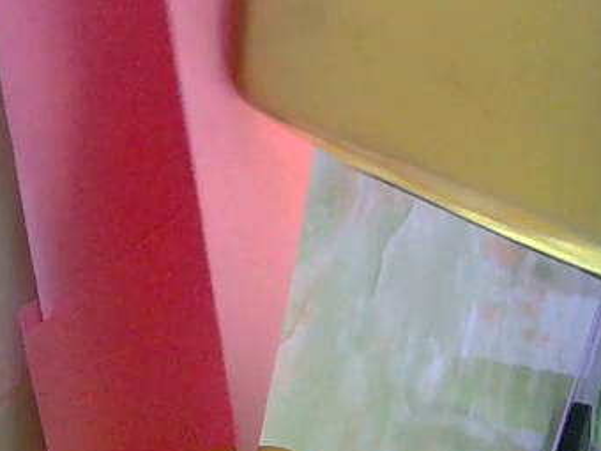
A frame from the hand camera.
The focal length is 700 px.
distant one of point (x=167, y=299), point (x=366, y=448): point (x=366, y=448)
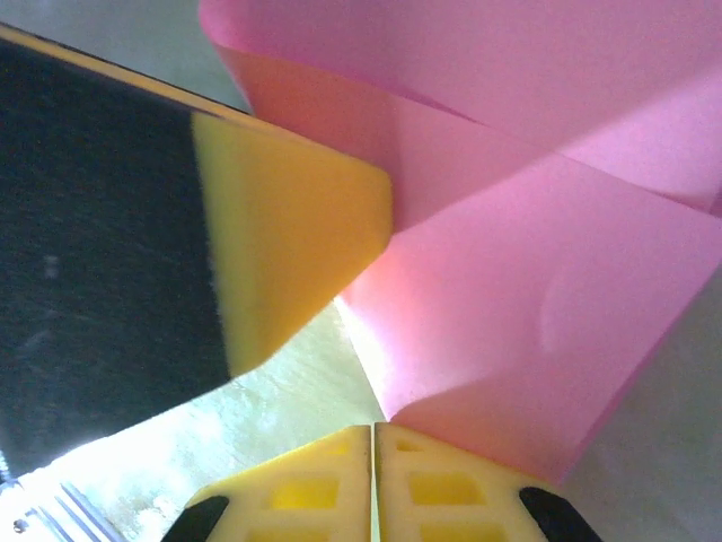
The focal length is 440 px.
distant one of point (x=504, y=232), point (x=70, y=246): point (x=504, y=232)
